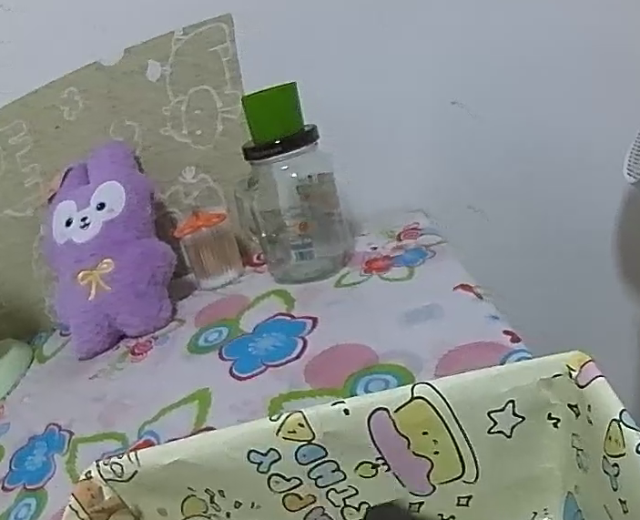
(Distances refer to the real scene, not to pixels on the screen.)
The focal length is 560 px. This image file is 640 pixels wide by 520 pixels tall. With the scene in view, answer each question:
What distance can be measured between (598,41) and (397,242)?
36.9 cm

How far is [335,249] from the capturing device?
1.761 feet

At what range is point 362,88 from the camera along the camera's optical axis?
0.625 meters

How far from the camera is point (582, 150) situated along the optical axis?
2.167 feet

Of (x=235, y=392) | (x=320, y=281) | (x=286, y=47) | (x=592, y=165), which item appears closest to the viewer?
(x=235, y=392)

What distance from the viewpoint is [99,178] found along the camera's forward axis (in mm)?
578

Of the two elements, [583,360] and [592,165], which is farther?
[592,165]

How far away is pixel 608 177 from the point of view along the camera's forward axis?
673 millimetres

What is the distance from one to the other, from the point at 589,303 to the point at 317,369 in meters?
0.516

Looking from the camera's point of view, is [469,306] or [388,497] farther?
[469,306]

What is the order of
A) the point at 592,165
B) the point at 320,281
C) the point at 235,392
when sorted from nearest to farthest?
the point at 235,392 → the point at 320,281 → the point at 592,165

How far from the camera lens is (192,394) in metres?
0.415

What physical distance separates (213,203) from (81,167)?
0.546 ft

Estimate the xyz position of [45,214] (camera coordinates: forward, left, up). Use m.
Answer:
(0.638, 0.341, 0.074)

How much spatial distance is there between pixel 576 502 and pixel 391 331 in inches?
9.90

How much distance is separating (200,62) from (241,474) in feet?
1.711

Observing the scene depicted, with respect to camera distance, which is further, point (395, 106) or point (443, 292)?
point (395, 106)

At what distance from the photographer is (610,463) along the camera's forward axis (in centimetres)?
14.1

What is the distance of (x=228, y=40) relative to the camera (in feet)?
1.951

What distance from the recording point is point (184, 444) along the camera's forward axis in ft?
0.623

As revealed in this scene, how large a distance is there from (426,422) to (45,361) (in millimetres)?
541

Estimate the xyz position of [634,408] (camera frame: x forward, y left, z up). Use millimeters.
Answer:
(820, -530, -239)

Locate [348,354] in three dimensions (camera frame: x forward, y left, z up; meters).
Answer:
(0.402, -0.020, -0.068)
